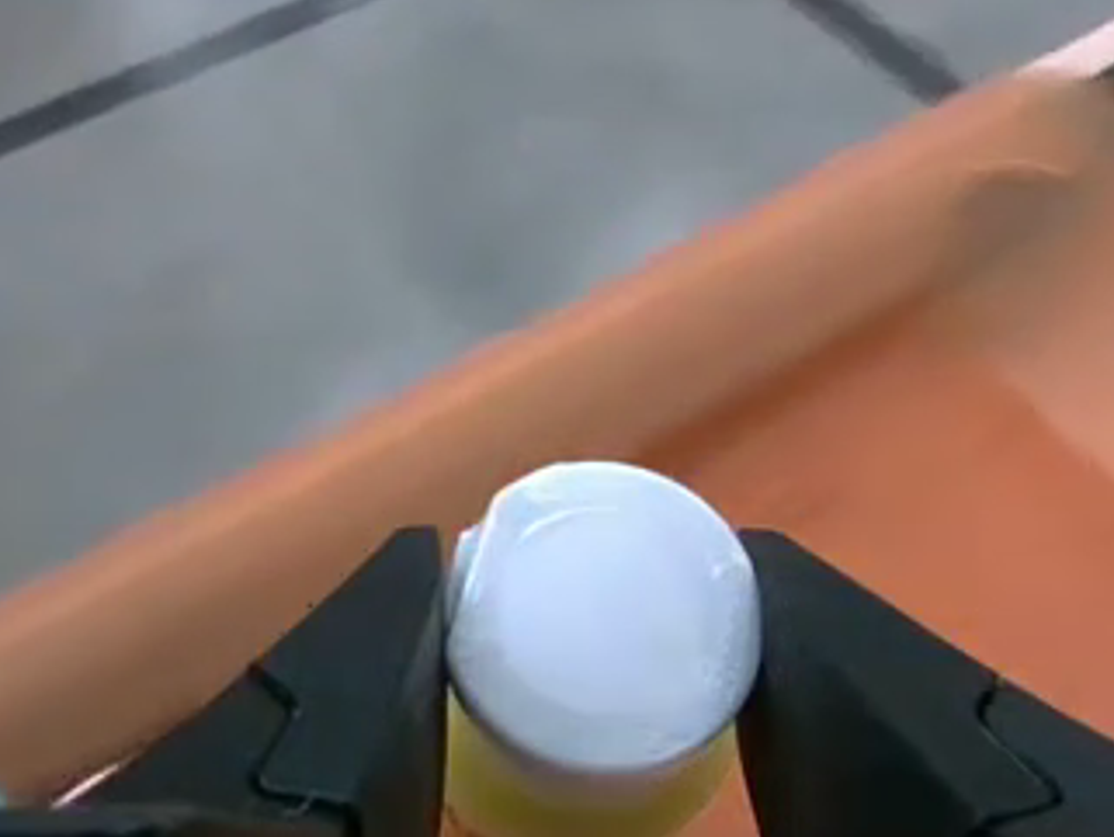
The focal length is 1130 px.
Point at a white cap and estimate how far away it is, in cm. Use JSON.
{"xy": [605, 578], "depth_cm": 9.7}
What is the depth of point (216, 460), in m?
1.270
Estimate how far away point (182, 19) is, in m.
1.739
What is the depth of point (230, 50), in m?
1.690
